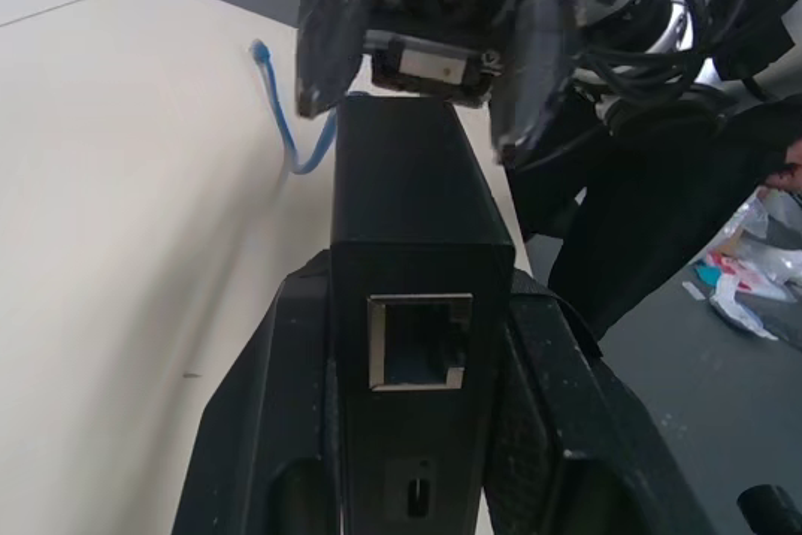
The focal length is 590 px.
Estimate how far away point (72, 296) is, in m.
0.236
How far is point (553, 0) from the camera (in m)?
0.137
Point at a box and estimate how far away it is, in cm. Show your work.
Location: (414, 313)
Endpoints: (333, 328), (502, 328)
Size in the image = 502 - 333 = 169 px
Physical size ≈ 2.0 cm
Distance = focal length × physical size / size in the image = 590 × 2.0 / 169 = 7.0 cm
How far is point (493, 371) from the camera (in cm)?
7.2
